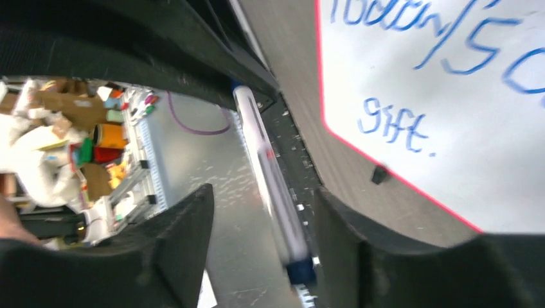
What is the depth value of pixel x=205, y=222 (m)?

0.137 m, roughly.

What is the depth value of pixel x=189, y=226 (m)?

0.109 m, roughly.

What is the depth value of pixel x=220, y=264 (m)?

0.632 m, roughly.

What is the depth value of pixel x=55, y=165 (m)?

2.675 m, roughly.

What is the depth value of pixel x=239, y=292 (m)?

0.592 m, roughly.

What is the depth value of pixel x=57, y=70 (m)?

0.103 m, roughly.

